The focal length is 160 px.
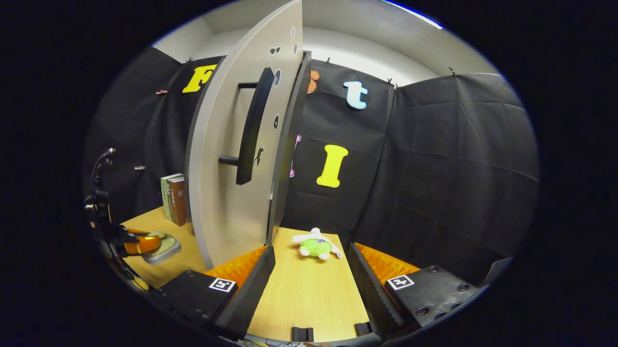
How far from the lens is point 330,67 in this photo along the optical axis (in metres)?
0.874

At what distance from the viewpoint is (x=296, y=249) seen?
27.17 inches

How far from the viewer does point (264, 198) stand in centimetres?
39.7

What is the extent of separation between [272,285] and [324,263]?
0.282 metres

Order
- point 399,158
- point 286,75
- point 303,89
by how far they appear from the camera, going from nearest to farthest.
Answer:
point 286,75 → point 303,89 → point 399,158

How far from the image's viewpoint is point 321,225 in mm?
1054

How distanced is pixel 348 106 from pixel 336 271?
3.606ft

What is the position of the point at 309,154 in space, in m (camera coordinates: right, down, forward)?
(-0.001, -0.155, 0.931)

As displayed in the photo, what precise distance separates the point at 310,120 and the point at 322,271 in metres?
0.936

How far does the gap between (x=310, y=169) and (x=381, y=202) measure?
0.562 metres

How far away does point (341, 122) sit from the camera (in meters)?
0.940

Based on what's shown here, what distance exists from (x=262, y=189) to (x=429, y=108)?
104.5cm

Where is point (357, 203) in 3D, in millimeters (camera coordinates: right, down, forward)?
(349, 215, 1080)

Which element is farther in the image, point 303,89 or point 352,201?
point 352,201

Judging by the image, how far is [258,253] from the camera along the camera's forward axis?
12.9cm

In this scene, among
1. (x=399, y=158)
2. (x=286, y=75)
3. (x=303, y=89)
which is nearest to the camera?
(x=286, y=75)

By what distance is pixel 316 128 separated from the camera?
0.915 metres

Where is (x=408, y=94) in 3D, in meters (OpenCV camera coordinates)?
(0.723, -0.690, 0.810)

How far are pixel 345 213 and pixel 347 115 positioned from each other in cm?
78.4

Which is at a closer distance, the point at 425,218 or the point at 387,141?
the point at 425,218

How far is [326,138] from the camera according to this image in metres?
0.934

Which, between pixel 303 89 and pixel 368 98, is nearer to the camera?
pixel 303 89

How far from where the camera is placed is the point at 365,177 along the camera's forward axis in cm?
104.5
